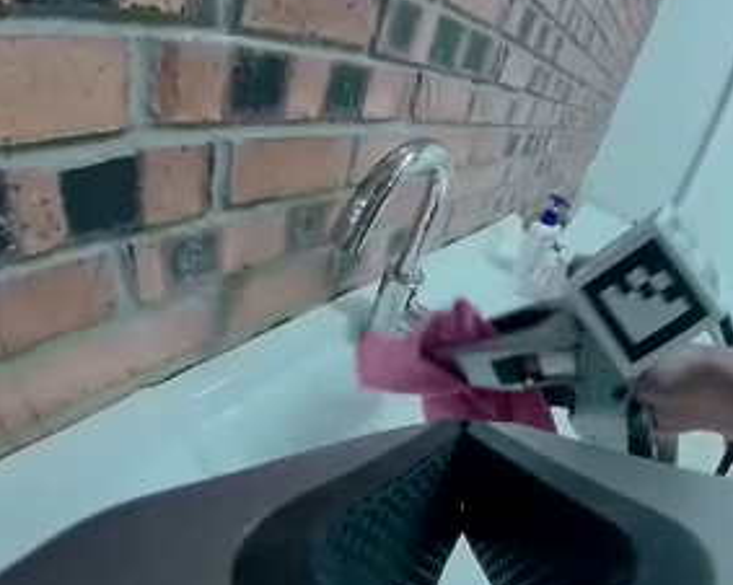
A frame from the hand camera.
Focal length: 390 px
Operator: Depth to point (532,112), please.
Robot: Measured from the camera, point (532,112) is 588 mm away.
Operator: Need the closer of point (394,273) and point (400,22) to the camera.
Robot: From the camera's viewpoint, the closer of point (394,273) and point (400,22) is point (400,22).
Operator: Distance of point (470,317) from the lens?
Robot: The depth of point (470,317) is 281 mm.
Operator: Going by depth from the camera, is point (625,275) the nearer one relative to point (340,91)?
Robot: yep
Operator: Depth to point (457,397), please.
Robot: The camera is separated from point (457,397) by 277 mm.
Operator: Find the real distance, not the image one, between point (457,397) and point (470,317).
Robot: Point (457,397) and point (470,317) are 60 mm apart.
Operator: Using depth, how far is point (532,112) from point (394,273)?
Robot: Taking depth into account, point (532,112) and point (394,273) are 430 mm apart.
